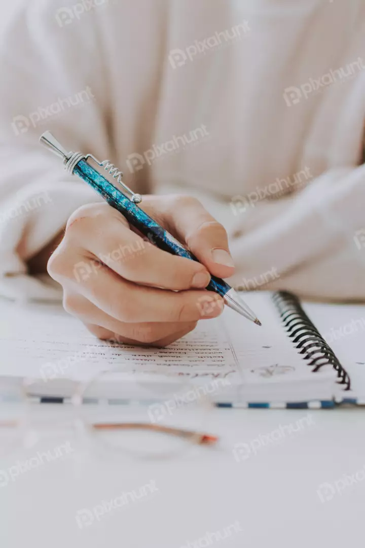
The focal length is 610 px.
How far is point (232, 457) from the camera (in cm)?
22.5
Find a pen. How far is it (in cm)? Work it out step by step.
Location: (137, 213)
Endpoints: (43, 133), (260, 323)
Apparent size = √((260 − 43)² + (323 − 133)²) = 288 px
Actual size ≈ 13.2 cm
Distance from the camera = focal length × actual size / apparent size = 610 × 13.2 / 288 = 28.0 cm
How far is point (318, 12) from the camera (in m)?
0.394
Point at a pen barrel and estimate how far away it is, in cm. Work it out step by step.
Location: (141, 219)
Endpoints: (76, 165), (226, 292)
Apparent size = √((226 − 76)² + (292 − 165)²) = 197 px
Actual size ≈ 9.0 cm
Distance from the camera = focal length × actual size / apparent size = 610 × 9.0 / 197 = 27.9 cm
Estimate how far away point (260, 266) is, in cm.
37.5
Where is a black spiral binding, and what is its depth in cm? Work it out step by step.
Location: (307, 336)
Endpoints: (275, 292), (347, 389)
Apparent size = √((347 − 275)² + (389 − 292)²) = 121 px
Actual size ≈ 5.8 cm
Distance from the camera = focal length × actual size / apparent size = 610 × 5.8 / 121 = 29.2 cm
